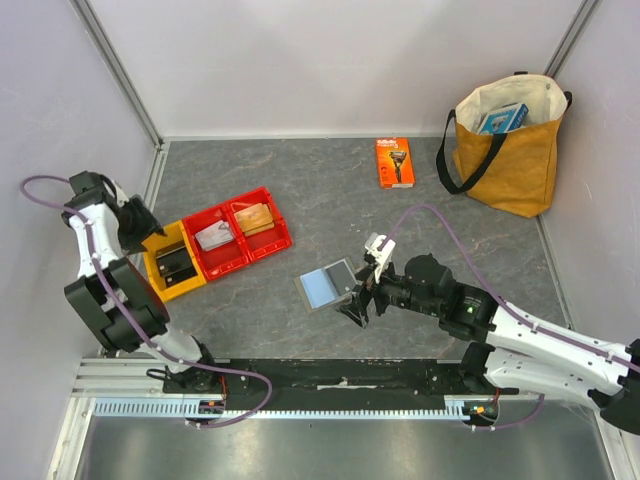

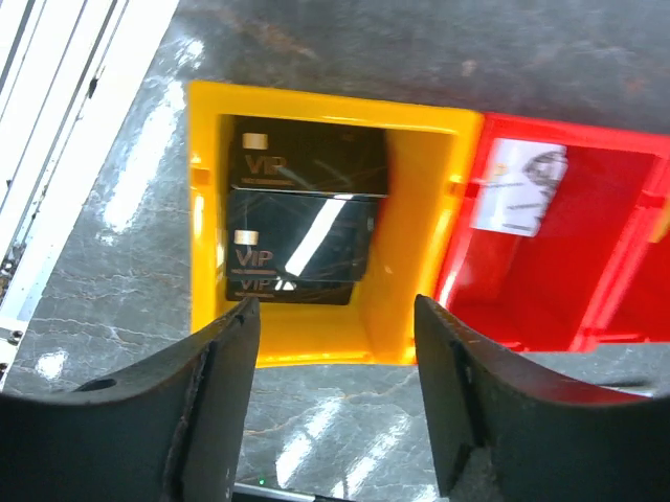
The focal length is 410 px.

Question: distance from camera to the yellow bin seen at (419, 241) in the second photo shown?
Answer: approximately 0.210 m

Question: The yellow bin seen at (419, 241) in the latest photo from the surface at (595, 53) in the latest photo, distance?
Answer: approximately 0.180 m

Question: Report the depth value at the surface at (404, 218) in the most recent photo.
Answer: approximately 0.224 m

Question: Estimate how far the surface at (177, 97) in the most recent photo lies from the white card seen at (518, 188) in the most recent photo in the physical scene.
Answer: approximately 0.213 m

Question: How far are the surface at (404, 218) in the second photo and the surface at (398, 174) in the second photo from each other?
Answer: approximately 0.026 m

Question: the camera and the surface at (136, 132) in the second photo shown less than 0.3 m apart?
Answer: yes

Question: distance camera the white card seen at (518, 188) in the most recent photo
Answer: approximately 0.267 m

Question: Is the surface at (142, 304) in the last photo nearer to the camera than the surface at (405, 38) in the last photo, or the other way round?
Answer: the surface at (405, 38) in the last photo

